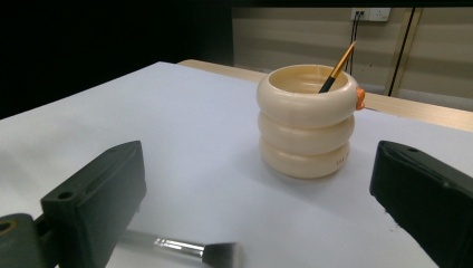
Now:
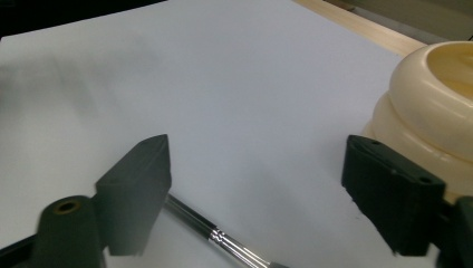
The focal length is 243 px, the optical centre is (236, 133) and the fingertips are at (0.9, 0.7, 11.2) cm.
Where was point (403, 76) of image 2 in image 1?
[262, 94]
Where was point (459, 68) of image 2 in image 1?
[297, 83]
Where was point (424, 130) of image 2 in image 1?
[279, 118]
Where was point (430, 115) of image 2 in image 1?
[277, 109]
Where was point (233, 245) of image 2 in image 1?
[175, 244]
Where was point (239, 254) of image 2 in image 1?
[180, 247]
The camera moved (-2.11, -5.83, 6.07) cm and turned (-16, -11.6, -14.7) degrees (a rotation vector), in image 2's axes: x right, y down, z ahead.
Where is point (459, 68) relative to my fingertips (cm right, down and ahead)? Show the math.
Match in image 1: (297, 83)
Lens distortion: small
Corrected for the turn = (297, 83) rotated by (16, 11.6, 14.7) degrees = (385, 27)
Shift in x = 385 − 459 = -74 px
Pixels from centre = 385 − 236 = 149 px
Depth = (focal length × move right − pixels from centre × move ahead) ÷ shift = (243 × (-2.11) − 149 × 6.07) ÷ (-74) = (-512.73 − 904.43) ÷ (-74) = -1417.16 ÷ (-74) = 19.2 cm
Right of the camera ≈ 17.8 cm
Down from the camera ≈ -5.1 cm
From the fingertips = (right, down, depth) − fingertips = (17.8, -5.1, 19.2) − (0.9, 0.7, 11.2) = (16.9, -5.8, 8.0) cm
Would closing now pinch that exact spot? no
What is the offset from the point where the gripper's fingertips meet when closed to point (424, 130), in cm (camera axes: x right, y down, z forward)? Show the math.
Match in image 1: (279, 118)
Lens distortion: small
Corrected for the turn = (279, 118) rotated by (16, 11.6, 14.7) degrees = (348, 64)
Shift in x = 348 − 424 = -76 px
Pixels from centre = 348 − 236 = 112 px
Depth = (focal length × move right − pixels from centre × move ahead) ÷ shift = (243 × (-2.11) − 112 × 6.07) ÷ (-76) = (-512.73 − 679.84) ÷ (-76) = -1192.57 ÷ (-76) = 15.7 cm
Right of the camera ≈ 12.3 cm
Down from the camera ≈ -0.2 cm
From the fingertips = (right, down, depth) − fingertips = (12.3, -0.2, 15.7) − (0.9, 0.7, 11.2) = (11.4, -0.9, 4.5) cm
Would closing now pinch that exact spot? no
